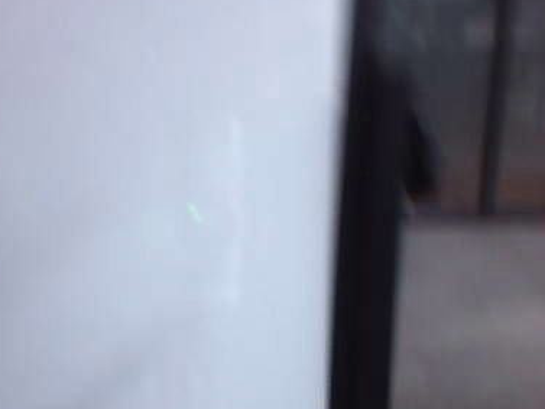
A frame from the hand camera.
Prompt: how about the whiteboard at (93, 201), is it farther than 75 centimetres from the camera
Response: no

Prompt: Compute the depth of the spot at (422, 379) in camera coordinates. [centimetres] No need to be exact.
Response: 206

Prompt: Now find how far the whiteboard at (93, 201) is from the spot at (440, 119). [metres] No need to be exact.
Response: 2.83

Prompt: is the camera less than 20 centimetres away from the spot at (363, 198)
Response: no

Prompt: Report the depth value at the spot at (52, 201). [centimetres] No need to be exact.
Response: 36

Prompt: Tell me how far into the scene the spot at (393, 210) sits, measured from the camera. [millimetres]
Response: 371

